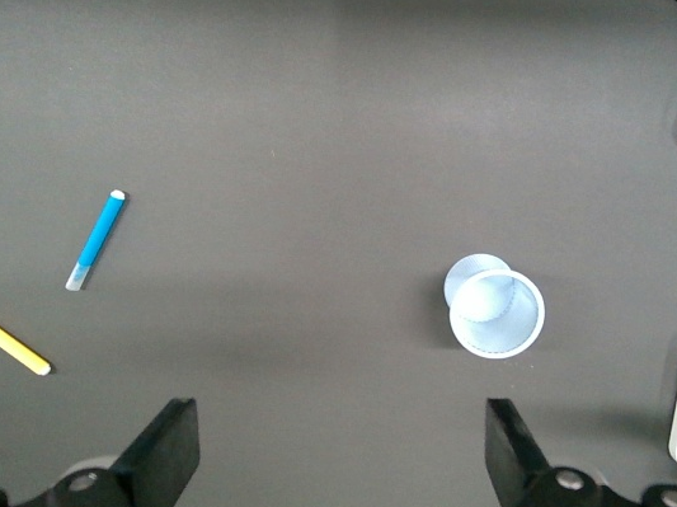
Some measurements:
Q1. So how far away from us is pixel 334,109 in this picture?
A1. 21.0 inches

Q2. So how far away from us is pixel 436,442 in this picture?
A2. 23.7 inches

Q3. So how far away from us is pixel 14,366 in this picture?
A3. 24.6 inches

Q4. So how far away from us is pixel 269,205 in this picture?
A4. 22.1 inches

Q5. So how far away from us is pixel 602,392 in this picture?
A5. 22.6 inches

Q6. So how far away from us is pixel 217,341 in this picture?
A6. 23.5 inches

